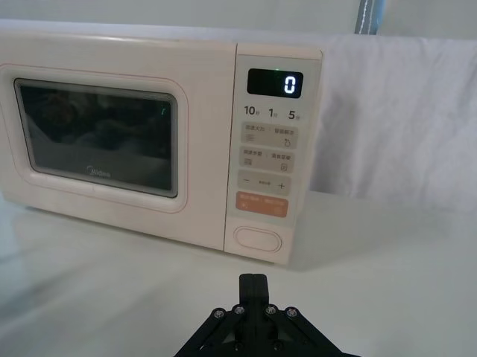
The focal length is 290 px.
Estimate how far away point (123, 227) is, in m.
0.41
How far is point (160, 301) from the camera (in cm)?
30.7
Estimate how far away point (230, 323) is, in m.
0.13
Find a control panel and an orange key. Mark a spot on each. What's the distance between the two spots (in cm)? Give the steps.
Control panel: pixel (268, 149), depth ~ 30.8 cm
Orange key: pixel (261, 204), depth ~ 33.3 cm
Difference in the image plane ~ 6.1 cm
Depth difference = 33.3 - 30.8 = 2.5 cm
Total distance = sqrt(difference in the image plane**2 + depth difference**2) = sqrt(6.1**2 + 2.5**2) = 6.6 cm
